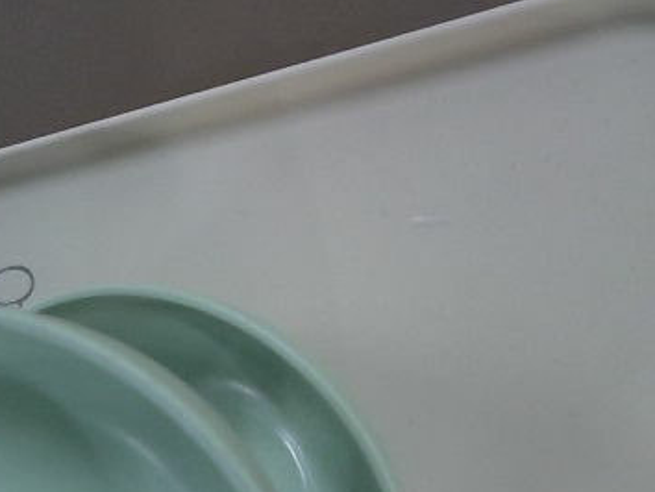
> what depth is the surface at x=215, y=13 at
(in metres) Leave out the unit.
0.25
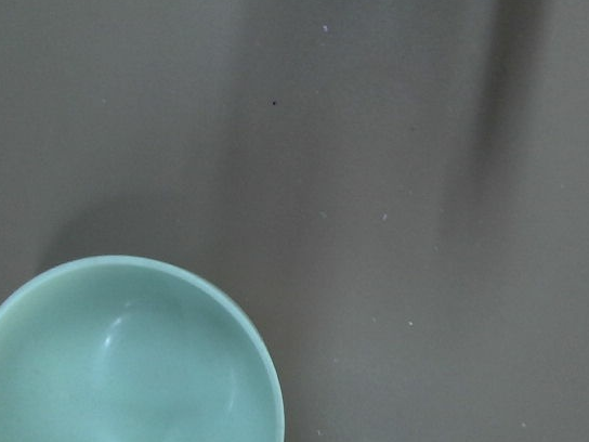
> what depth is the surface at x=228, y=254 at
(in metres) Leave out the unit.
0.26
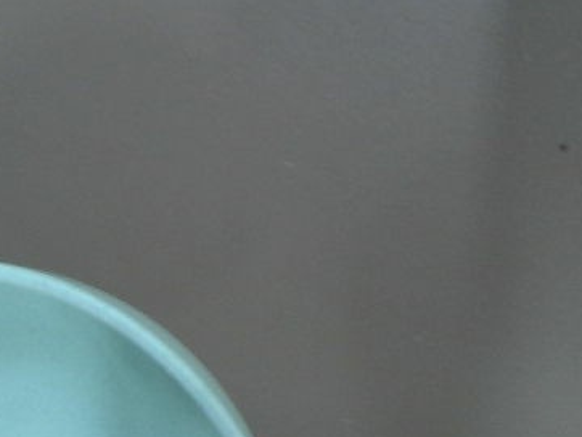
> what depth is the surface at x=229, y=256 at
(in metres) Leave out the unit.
0.25
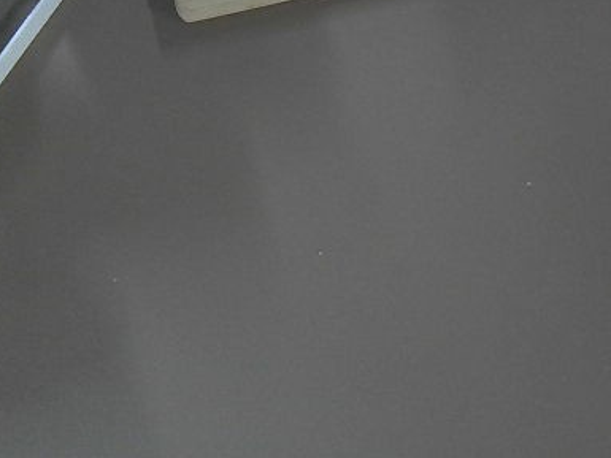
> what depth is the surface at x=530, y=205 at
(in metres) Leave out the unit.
0.33
